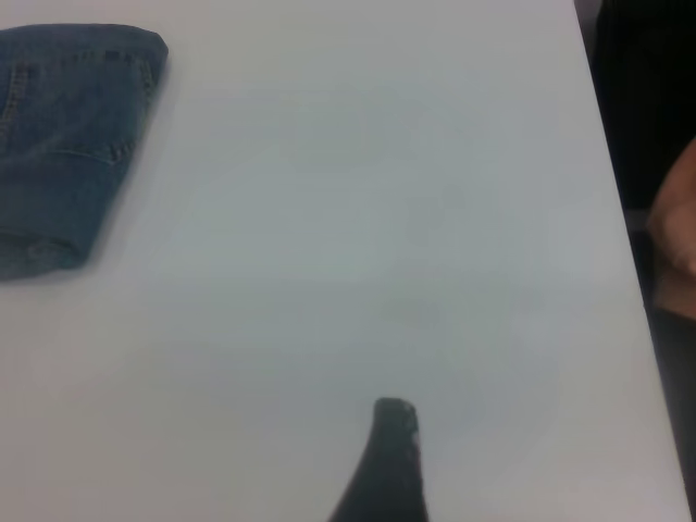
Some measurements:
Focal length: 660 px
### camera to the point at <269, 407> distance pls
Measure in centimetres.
The range from the camera to the point at <269, 407> is 41.3 cm.

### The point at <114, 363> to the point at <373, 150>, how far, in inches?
A straight line from the point at <114, 363> to the point at <373, 150> would be 9.9 in long.

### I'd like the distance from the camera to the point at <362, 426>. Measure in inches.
In camera coordinates, the point at <362, 426> has a depth of 16.0 in.

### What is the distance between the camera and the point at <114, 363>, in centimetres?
The camera sees the point at <114, 363> at a depth of 43.0 cm.

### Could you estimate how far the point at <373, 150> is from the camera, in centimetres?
The range from the camera to the point at <373, 150> is 52.6 cm.

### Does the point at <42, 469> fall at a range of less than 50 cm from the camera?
Yep

